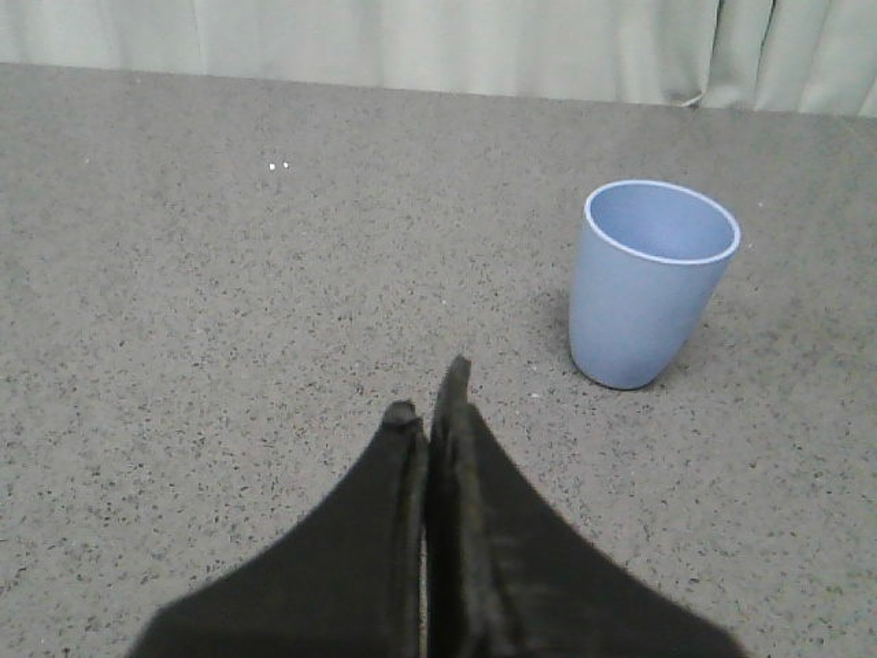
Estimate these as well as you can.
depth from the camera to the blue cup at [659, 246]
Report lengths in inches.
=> Approx. 15 in.
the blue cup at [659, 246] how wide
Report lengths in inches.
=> Approx. 3 in.
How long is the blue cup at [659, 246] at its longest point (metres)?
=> Approx. 0.12 m.
